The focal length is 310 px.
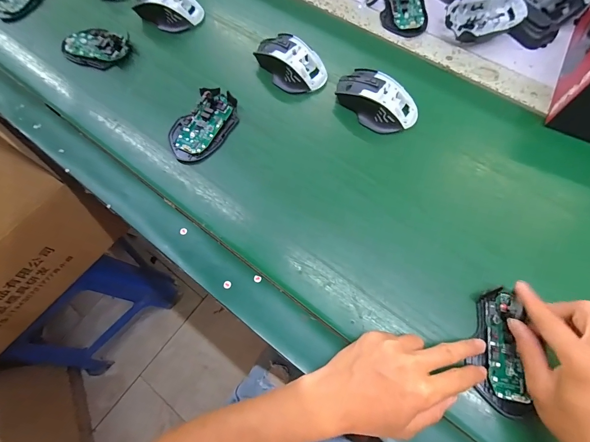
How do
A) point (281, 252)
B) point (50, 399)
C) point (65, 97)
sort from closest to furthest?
point (281, 252) < point (65, 97) < point (50, 399)

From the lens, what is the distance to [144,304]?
96.1 centimetres

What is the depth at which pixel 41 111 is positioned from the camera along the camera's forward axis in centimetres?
44.8

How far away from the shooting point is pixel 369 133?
1.374 feet

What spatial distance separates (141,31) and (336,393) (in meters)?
0.593

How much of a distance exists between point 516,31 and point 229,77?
439 millimetres

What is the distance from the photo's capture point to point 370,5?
0.511 metres

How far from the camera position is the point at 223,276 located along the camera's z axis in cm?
35.0

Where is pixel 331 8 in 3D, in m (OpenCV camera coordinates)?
(0.061, -0.355, 0.517)

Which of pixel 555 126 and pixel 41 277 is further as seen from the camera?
pixel 41 277

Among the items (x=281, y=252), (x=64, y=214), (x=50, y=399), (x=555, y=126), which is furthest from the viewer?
(x=50, y=399)

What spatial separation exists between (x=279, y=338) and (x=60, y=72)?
1.742 ft

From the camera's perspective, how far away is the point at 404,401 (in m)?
0.251

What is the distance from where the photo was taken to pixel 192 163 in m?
0.410

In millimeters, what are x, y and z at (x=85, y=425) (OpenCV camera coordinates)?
(-612, 598, 905)

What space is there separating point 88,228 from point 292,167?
46.8 centimetres

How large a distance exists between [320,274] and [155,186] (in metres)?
0.241

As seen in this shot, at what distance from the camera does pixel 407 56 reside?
0.465 meters

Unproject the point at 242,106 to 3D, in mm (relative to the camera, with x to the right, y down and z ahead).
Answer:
(-74, -161, 435)

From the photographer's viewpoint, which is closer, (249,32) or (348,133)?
(348,133)

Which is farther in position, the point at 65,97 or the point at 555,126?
the point at 65,97

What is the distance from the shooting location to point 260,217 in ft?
1.252

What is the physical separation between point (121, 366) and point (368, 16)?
115.2cm
